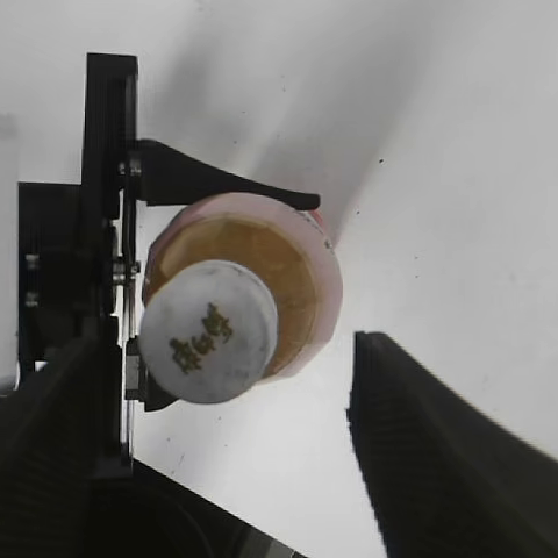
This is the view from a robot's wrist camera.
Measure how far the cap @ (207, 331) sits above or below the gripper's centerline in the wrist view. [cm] 2 centimeters up in the wrist view.
